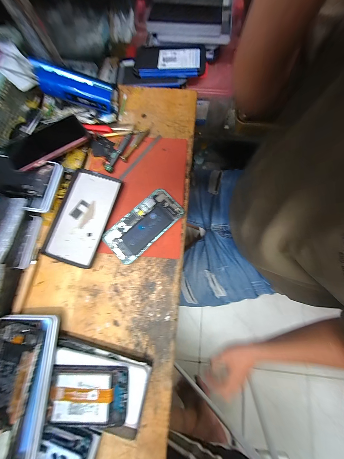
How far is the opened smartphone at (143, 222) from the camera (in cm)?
29.5
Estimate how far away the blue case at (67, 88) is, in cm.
32.2
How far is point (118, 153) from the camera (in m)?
0.31
